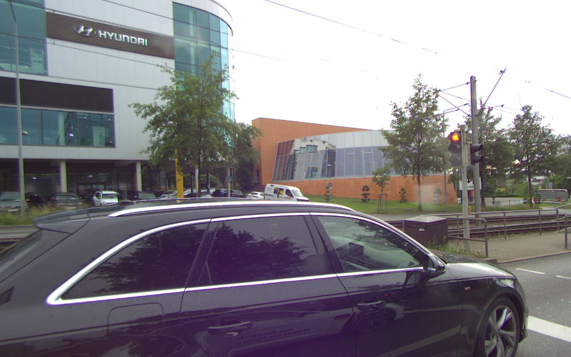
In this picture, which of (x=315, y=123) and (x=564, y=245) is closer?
(x=564, y=245)

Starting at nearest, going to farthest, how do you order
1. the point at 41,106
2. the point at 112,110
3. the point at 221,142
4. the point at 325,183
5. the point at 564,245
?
the point at 564,245 → the point at 221,142 → the point at 41,106 → the point at 112,110 → the point at 325,183

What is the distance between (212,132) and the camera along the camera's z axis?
2289 centimetres

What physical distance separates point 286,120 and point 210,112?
148 feet

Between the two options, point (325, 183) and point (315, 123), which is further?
point (315, 123)

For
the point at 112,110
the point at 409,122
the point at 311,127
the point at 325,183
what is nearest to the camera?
the point at 112,110

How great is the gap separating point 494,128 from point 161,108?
39329 millimetres

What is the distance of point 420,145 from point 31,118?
36.3 metres

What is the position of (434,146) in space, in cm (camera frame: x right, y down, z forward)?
(1481, -300, 3372)

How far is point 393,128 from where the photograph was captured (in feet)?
125

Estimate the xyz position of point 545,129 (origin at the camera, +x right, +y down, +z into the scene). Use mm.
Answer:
(36038, -6462, 46969)

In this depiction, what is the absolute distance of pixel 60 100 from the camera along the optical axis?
29.3m

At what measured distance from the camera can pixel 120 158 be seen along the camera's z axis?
36.4 m

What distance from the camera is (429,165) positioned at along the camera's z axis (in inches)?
1387

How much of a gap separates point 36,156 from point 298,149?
37009mm

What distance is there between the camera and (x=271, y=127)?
65160 mm

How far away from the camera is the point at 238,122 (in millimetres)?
26527

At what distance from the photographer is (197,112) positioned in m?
23.0

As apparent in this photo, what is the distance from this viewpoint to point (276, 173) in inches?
2561

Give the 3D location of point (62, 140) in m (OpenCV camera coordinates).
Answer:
(-18.91, -3.07, 29.44)

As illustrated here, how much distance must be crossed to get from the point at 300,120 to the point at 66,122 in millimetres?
45807

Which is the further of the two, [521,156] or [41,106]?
[521,156]

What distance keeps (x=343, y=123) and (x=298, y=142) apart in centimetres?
2028
